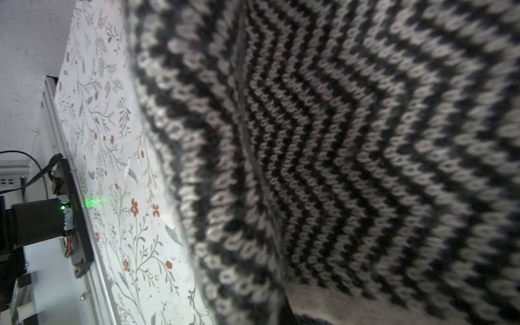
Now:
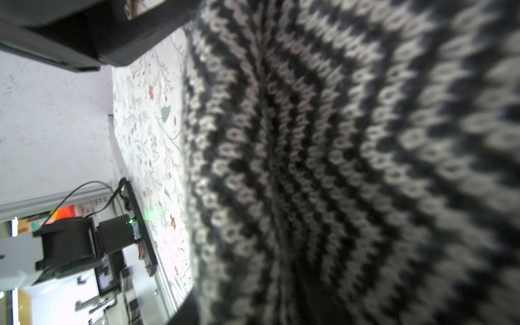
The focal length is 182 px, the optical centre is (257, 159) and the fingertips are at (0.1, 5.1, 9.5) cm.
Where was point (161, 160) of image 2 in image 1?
[132, 136]
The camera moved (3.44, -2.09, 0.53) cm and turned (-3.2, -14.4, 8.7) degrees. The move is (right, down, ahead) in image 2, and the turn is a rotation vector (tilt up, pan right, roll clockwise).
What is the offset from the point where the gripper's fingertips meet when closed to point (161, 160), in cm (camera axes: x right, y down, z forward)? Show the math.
Match in image 1: (132, 136)
Lens distortion: small
Without the rotation = (132, 136) rotated by (3.2, 14.4, -8.7) degrees = (187, 143)
Shift in x = 187 - 161 = 26 px
Pixels from centre = 187 - 257 = -70 px
Depth = (focal length * move right - pixels from centre * move ahead) / shift = (182 * 3.44 - (-70) * 0.53) / 26 = (626.08 - (-37.1)) / 26 = 663.18 / 26 = 25.5 cm
Right of the camera: about -13.6 cm
Down from the camera: about 0.0 cm
From the fingertips = (right, down, depth) - fingertips = (-13.6, 0.0, 25.5) - (0.1, 5.1, 9.5) = (-13.7, -5.1, 16.0) cm
Would closing now pinch that exact spot? no
